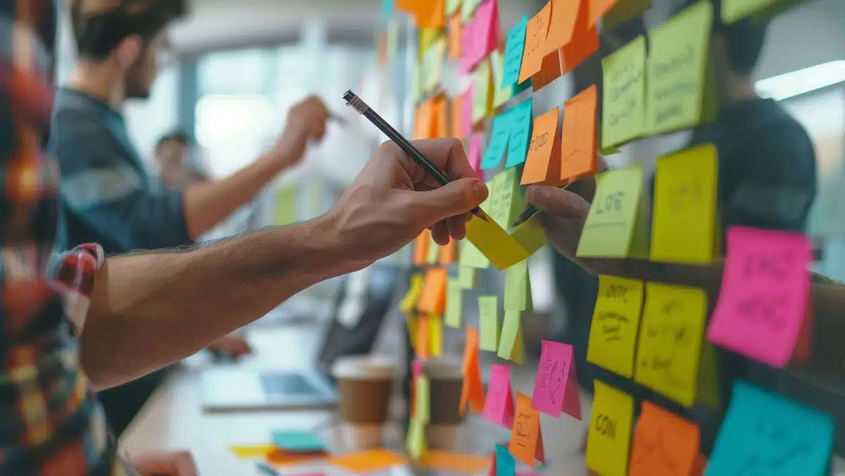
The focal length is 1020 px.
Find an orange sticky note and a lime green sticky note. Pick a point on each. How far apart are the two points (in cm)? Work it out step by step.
Orange sticky note: at (579, 135), depth: about 80.5 cm
Lime green sticky note: at (624, 94), depth: about 73.3 cm
Difference across the image: about 3.1 cm
Depth difference = 80.5 - 73.3 = 7.2 cm
Total distance = sqrt(difference across the image^2 + depth difference^2) = sqrt(3.1^2 + 7.2^2) = 7.8 cm
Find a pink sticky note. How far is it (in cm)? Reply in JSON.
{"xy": [761, 294], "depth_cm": 60.1}
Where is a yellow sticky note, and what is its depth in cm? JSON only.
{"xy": [671, 340], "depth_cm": 67.6}
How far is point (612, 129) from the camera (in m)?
0.750
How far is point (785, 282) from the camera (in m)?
0.587
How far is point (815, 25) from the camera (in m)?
0.578
